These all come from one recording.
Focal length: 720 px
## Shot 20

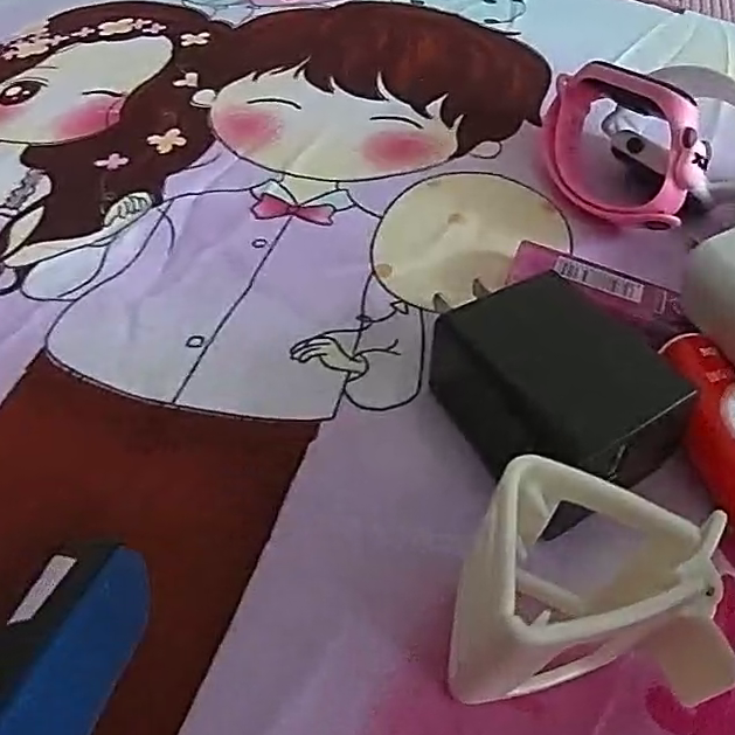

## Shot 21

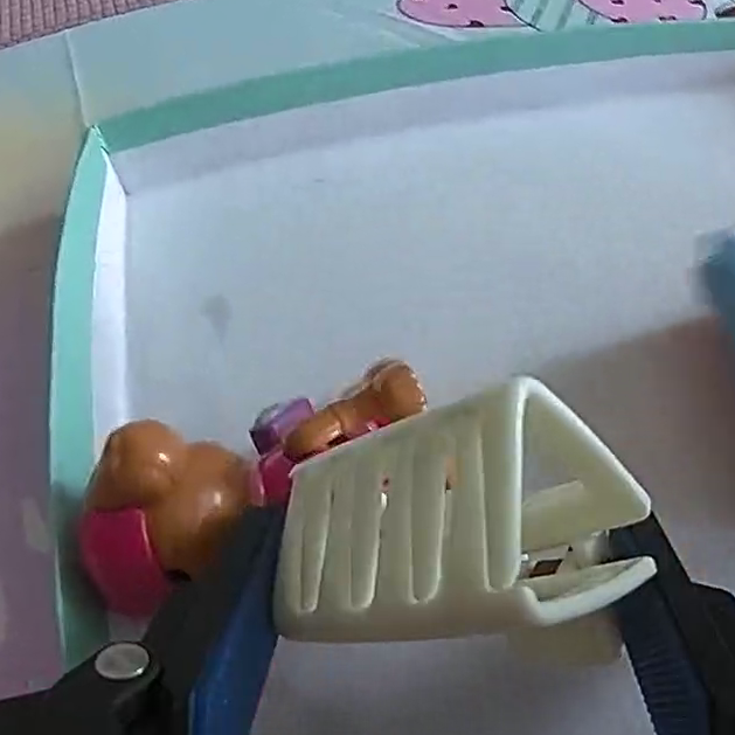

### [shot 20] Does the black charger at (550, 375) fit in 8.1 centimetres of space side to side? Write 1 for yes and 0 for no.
1

